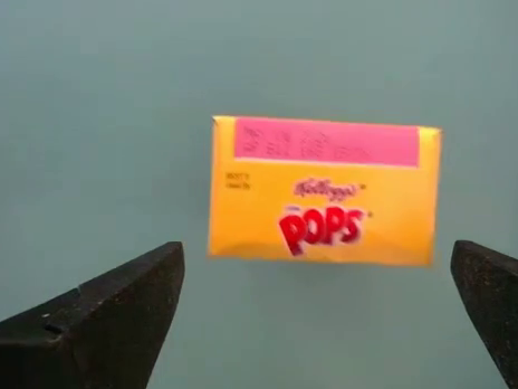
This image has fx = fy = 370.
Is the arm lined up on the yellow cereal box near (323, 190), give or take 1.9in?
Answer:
yes
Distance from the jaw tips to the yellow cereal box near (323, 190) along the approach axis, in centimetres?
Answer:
1.1cm
